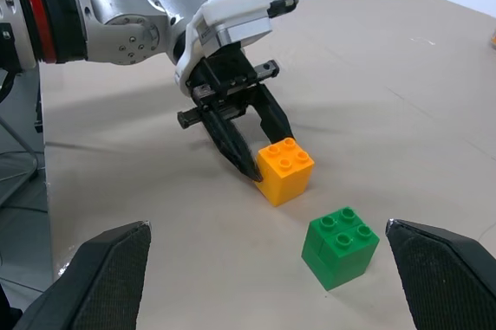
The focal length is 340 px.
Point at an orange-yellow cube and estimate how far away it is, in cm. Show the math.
Position in the image: (284, 164)
Endpoints: (259, 189), (304, 151)
Span in the image = √((304 - 259)² + (189 - 151)²) = 59 px
Real span ≈ 4.5 cm
Distance from the camera = focal length × real span / span in the image = 340 × 4.5 / 59 = 25.9 cm
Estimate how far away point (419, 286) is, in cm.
8.5
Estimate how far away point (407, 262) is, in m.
0.091
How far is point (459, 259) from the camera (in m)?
0.072
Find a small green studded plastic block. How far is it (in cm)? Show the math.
Position in the image: (340, 246)
Endpoints: (309, 267), (367, 225)
Span in the image = √((367 - 309)² + (267 - 225)²) = 72 px
Real span ≈ 4.4 cm
Distance from the camera = focal length × real span / span in the image = 340 × 4.4 / 72 = 20.8 cm
